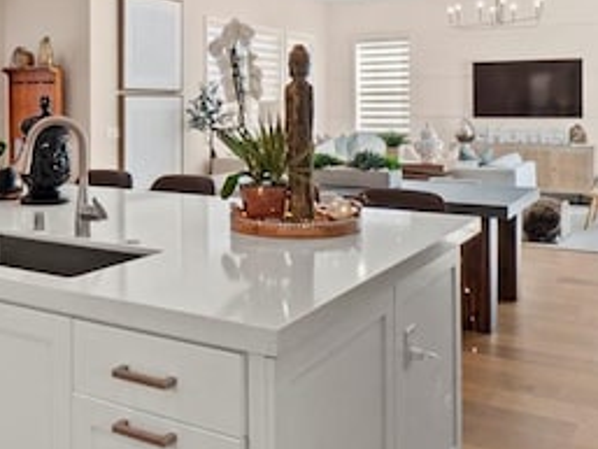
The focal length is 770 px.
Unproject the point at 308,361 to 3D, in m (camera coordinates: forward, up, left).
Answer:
(1.53, -0.26, -0.01)

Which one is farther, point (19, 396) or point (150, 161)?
point (150, 161)

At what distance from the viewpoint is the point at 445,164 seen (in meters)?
8.11

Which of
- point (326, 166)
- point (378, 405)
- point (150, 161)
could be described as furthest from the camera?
point (150, 161)

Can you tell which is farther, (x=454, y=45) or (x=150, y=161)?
(x=454, y=45)

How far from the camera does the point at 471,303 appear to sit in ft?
14.8

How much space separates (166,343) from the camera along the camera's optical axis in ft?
4.86

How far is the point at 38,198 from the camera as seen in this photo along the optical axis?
2832 millimetres

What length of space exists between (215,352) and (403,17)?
1002 cm

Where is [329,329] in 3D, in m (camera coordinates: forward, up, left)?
(1.60, -0.20, -0.05)

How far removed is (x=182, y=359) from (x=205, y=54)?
717 cm

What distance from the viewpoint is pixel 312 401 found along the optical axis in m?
1.56

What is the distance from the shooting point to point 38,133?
2604 mm

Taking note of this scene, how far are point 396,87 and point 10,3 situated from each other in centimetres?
587

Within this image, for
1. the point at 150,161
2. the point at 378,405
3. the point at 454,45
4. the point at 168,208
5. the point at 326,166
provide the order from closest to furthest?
the point at 378,405
the point at 168,208
the point at 326,166
the point at 150,161
the point at 454,45

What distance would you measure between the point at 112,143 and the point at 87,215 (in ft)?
15.8

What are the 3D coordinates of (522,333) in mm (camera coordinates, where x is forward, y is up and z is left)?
(4473, -572, -1187)

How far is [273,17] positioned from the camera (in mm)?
9685

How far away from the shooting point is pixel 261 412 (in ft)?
4.59

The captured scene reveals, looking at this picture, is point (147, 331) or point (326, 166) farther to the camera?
point (326, 166)

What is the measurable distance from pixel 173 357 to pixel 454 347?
122 centimetres

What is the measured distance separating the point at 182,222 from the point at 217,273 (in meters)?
0.74

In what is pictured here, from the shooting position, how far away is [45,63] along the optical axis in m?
6.45
